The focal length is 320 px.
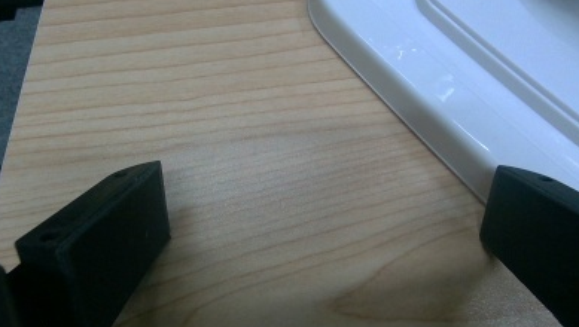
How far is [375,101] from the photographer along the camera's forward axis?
0.391ft

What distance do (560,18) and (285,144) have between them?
0.425 ft

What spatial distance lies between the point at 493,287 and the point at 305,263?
0.06 metres

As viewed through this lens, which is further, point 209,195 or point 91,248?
point 209,195

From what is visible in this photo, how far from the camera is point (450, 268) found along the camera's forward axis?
95 millimetres

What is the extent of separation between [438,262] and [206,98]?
0.10 m

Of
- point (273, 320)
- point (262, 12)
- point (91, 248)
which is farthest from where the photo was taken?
point (262, 12)

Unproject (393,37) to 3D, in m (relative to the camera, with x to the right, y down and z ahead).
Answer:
(0.038, -0.046, 0.118)

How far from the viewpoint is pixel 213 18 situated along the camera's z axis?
137 millimetres

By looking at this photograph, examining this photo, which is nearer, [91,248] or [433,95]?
[91,248]

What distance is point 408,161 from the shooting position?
10.9 centimetres

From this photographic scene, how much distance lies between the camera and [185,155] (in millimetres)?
111

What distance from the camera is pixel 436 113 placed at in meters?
0.10

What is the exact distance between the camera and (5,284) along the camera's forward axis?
1.95 inches

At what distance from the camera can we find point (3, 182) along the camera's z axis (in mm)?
107

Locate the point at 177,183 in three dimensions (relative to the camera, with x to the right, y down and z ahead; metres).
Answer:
(-0.037, 0.007, 0.107)

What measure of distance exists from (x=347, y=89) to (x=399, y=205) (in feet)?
0.15

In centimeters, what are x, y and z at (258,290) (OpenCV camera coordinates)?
(-0.9, 3.7, 9.3)

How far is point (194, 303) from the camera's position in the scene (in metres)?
0.09

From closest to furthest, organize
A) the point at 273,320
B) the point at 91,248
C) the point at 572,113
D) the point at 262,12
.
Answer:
the point at 91,248
the point at 273,320
the point at 572,113
the point at 262,12

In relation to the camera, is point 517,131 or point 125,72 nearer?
point 517,131

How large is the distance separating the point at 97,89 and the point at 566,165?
165mm

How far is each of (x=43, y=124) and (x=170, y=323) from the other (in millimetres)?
84
